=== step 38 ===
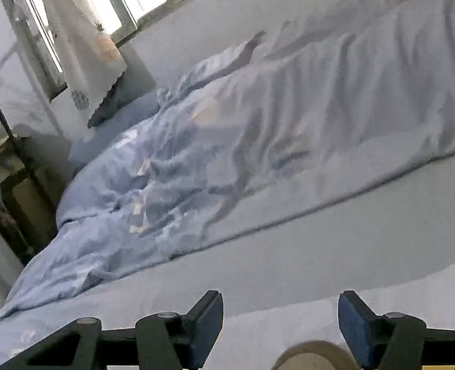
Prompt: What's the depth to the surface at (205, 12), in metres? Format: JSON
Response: {"value_m": 1.167}

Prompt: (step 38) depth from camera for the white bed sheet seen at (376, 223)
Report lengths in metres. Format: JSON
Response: {"value_m": 0.420}

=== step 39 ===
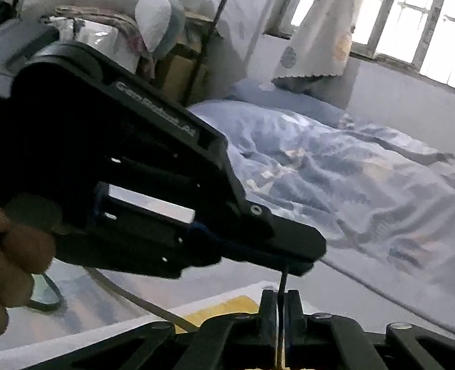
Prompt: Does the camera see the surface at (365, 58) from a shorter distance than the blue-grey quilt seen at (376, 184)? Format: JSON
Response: {"value": false}

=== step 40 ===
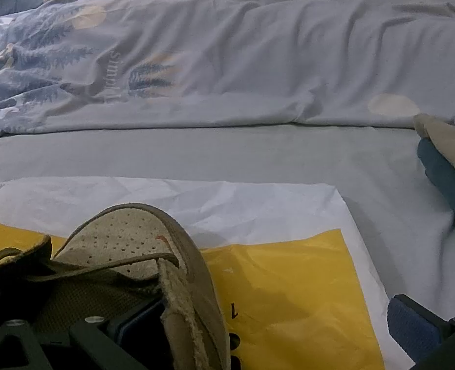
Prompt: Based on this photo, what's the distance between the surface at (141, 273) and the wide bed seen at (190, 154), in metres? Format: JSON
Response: {"value_m": 0.272}

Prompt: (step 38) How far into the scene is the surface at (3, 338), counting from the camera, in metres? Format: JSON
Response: {"value_m": 0.703}

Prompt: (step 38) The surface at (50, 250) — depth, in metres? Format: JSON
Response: {"value_m": 0.964}

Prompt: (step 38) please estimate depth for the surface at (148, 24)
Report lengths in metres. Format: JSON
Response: {"value_m": 1.247}

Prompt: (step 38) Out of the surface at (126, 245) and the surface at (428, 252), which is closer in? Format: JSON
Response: {"value": "surface at (428, 252)"}

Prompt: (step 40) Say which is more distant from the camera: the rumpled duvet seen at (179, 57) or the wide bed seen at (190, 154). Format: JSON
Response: {"value": "rumpled duvet"}

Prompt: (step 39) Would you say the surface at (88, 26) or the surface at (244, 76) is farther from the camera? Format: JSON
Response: {"value": "surface at (244, 76)"}

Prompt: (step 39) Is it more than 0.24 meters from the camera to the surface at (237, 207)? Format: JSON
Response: {"value": false}

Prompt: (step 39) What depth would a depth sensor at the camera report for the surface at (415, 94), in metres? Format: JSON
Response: {"value_m": 1.234}

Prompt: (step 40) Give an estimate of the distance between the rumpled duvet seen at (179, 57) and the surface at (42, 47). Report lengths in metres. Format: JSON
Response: {"value_m": 0.330}

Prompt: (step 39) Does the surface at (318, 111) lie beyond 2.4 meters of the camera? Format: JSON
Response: {"value": false}

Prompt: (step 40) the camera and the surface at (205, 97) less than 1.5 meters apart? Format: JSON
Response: {"value": true}

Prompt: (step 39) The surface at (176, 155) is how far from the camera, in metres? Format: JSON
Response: {"value_m": 0.130}

